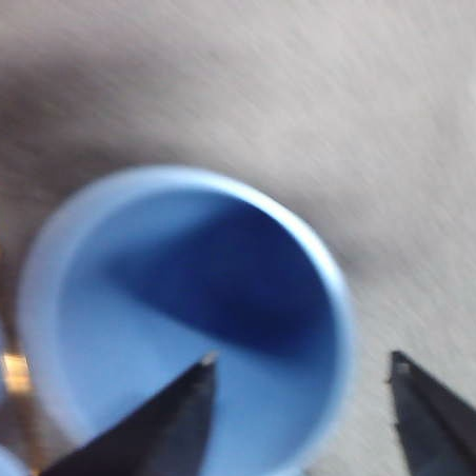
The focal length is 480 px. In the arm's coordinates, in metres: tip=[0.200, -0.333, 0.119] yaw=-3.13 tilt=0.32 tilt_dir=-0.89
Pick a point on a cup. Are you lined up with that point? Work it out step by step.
Cup: at (214, 262)
Spot straight below the gripper: (349, 293)
Gap right in the image ~ -0.064 m
Gap up in the image ~ 0.014 m
Image right, in the arm's axes = (cos(yaw), sin(yaw)) = (cos(-3.13), sin(-3.13)) = (-1.000, -0.012)
Image up, in the arm's axes = (-sin(yaw), cos(yaw)) = (0.012, -1.000)
Move = gap right * image right + gap up * image up = -0.064 * (-1.000, -0.012) + 0.014 * (0.012, -1.000) = (0.064, -0.013) m
Goal = tip + move = (0.200, -0.333) + (0.064, -0.013) = (0.264, -0.346) m
Length of the move = sqrt(0.064**2 + (-0.013)**2) = 0.065 m
Lined up (within 0.02 m)? 0.065 >= 0.02, so no
